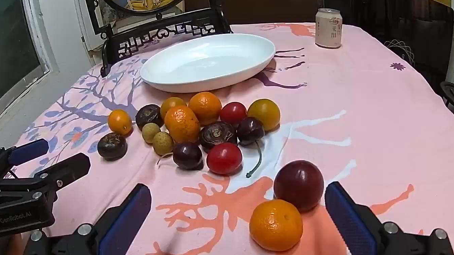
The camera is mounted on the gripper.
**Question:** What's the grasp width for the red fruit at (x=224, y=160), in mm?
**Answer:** 33 millimetres

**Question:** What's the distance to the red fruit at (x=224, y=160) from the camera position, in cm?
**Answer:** 18.5 centimetres

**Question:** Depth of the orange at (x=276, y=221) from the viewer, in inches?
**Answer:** 4.9 inches

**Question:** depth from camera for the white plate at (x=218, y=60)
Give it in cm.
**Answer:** 41.5 centimetres

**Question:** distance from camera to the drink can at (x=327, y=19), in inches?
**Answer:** 15.5 inches

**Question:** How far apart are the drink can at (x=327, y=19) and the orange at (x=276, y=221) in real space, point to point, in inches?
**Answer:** 17.3 inches

